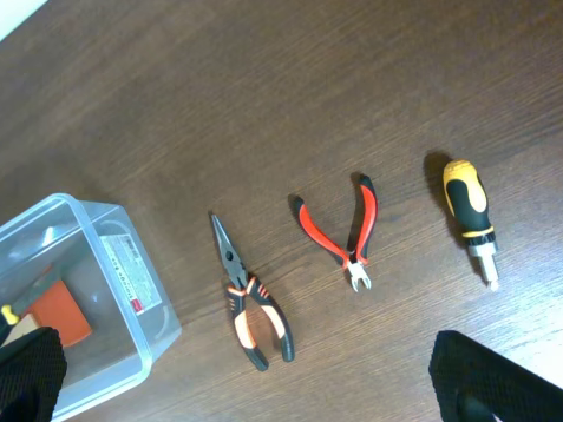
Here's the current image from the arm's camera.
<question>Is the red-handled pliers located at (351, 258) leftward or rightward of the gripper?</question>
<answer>right</answer>
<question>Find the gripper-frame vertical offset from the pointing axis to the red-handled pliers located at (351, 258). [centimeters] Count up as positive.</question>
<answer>-12</answer>
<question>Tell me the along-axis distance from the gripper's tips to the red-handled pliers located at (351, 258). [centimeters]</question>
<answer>24</answer>
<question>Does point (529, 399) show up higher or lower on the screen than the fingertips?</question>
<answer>lower</answer>
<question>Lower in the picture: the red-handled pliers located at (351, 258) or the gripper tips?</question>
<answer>the gripper tips</answer>
